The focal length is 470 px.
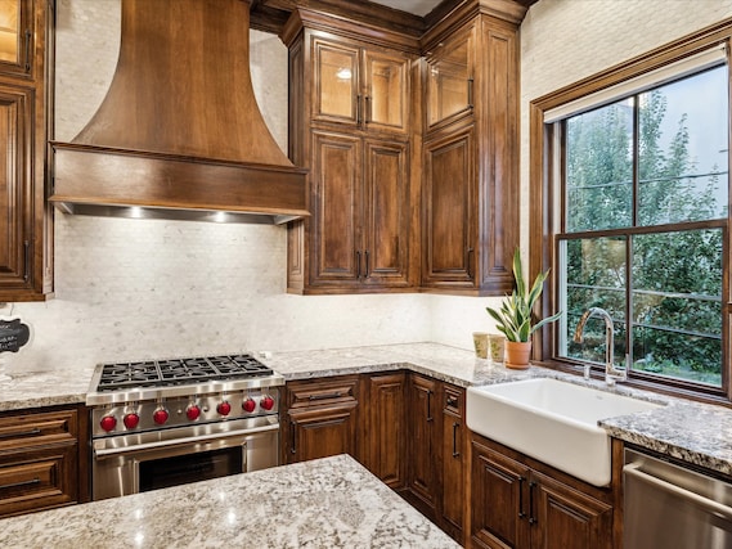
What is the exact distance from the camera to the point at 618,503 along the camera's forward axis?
5.66 feet

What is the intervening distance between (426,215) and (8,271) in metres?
2.46

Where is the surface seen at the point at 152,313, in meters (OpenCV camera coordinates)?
(-1.33, 0.24, 2.88)

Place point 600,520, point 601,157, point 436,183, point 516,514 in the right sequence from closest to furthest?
point 600,520, point 516,514, point 601,157, point 436,183

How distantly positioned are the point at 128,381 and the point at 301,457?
3.34ft

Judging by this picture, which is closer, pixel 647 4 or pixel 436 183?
pixel 647 4

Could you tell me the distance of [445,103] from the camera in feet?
10.3

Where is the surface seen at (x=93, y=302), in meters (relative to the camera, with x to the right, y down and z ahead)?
(-1.61, 0.17, 2.72)

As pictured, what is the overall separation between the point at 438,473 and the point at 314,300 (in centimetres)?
140

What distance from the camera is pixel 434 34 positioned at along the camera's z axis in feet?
10.5

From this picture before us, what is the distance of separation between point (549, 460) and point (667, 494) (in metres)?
0.45

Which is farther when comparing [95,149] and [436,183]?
[436,183]

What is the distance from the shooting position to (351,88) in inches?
124

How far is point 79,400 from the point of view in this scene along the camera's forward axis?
83.9 inches

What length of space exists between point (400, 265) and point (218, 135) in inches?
57.6

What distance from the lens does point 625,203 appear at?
8.28ft

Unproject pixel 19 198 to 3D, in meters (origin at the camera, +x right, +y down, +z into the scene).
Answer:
(-1.71, -0.37, 2.26)

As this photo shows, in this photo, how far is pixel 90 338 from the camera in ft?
8.93

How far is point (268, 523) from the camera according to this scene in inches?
39.3

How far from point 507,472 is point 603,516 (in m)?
0.49

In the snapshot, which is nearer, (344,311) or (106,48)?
(106,48)

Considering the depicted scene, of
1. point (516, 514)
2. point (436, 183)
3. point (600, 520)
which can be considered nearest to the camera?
point (600, 520)

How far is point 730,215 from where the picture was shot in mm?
2049
